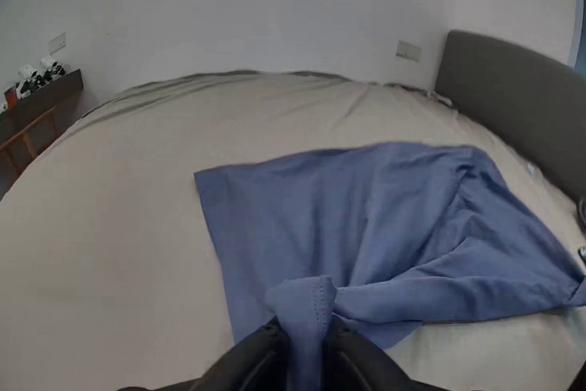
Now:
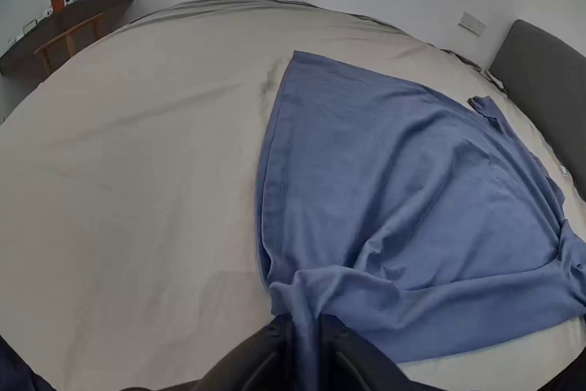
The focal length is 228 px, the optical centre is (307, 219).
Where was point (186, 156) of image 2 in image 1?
[158, 322]
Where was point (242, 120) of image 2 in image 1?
[200, 267]
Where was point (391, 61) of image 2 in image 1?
[338, 127]
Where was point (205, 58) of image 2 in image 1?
[153, 177]
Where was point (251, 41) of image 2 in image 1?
[196, 141]
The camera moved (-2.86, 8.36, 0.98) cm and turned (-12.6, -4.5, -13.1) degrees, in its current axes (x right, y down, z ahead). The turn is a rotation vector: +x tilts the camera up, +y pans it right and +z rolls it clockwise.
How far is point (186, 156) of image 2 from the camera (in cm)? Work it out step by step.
In image 1: (158, 322)
Lens distortion: too large to triangulate
Depth by eye ≈ 19.0 cm
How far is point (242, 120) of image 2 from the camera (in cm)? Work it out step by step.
In image 1: (200, 267)
Lens distortion: too large to triangulate
Depth by eye ≈ 22.8 cm
